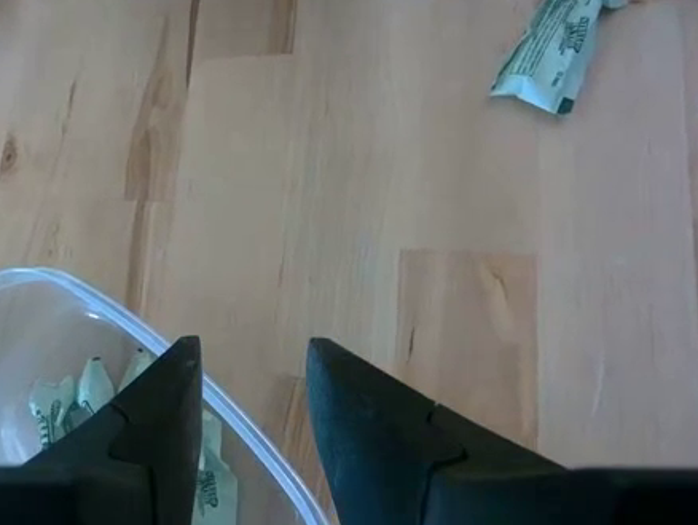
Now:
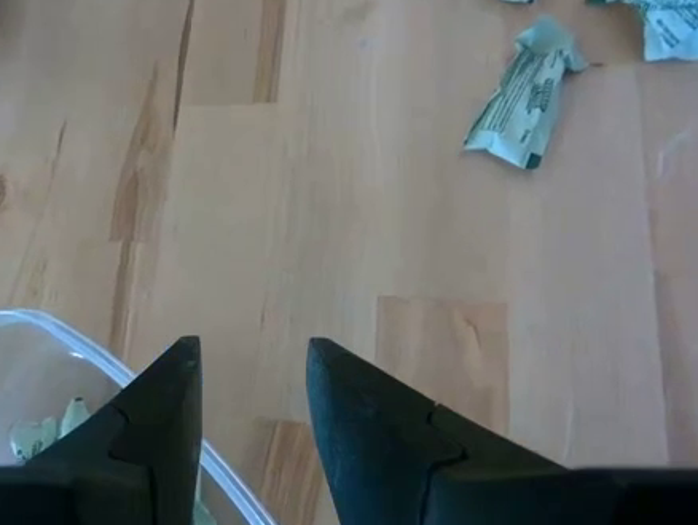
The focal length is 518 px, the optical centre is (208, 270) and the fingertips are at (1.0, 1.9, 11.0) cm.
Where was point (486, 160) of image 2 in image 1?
[515, 106]
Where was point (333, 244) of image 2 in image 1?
[353, 198]
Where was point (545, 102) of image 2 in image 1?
[580, 42]
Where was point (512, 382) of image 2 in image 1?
[541, 336]
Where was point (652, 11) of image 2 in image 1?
out of view
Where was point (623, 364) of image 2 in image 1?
[658, 317]
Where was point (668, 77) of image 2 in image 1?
out of view
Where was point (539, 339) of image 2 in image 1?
[570, 292]
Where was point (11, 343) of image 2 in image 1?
[28, 301]
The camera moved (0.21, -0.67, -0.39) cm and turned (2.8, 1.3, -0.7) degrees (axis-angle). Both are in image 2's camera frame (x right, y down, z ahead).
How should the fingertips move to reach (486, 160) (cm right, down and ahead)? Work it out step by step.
Match in image 1: (515, 106)
Lens distortion: small
With the camera's turn undone = (515, 106) rotated by (-2.8, -1.3, 0.7) degrees = (497, 139)
Parallax in y = 139 − 160 = -21 px
Pixels from centre = 139 − 270 = -131 px
Depth = (focal length × move down − pixels from centre × move ahead) / parallax = (518 × (-0.67) − (-131) × (-0.39)) / (-21) = (-347.06 − 51.09) / (-21) = -398.15 / (-21) = 19.0 cm
Right of the camera = (x − centre x) × depth / focal length = (486 − 208) × 19.0 / 518 = 10.2 cm
Down from the camera = (y − centre y) × depth / focal length = (160 − 270) × 19.0 / 518 = -4.0 cm
Offset = (right, down, depth) − fingertips = (10.2, -4.0, 19.0) − (1.0, 1.9, 11.0) = (9.2, -5.9, 8.0) cm
Would closing now pinch that exact spot? no
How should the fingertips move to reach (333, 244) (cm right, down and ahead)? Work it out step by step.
Match in image 1: (353, 198)
Lens distortion: small
With the camera's turn undone = (353, 198) rotated by (-2.8, -1.3, 0.7) degrees = (340, 226)
Parallax in y = 226 − 244 = -18 px
Pixels from centre = 226 − 270 = -44 px
Depth = (focal length × move down − pixels from centre × move ahead) / parallax = (518 × (-0.67) − (-44) × (-0.39)) / (-18) = (-347.06 − 17.16) / (-18) = -364.22 / (-18) = 20.2 cm
Right of the camera = (x − centre x) × depth / focal length = (333 − 208) × 20.2 / 518 = 4.9 cm
Down from the camera = (y − centre y) × depth / focal length = (244 − 270) × 20.2 / 518 = -1.0 cm
Offset = (right, down, depth) − fingertips = (4.9, -1.0, 20.2) − (1.0, 1.9, 11.0) = (3.9, -2.9, 9.2) cm
Would closing now pinch that exact spot? no
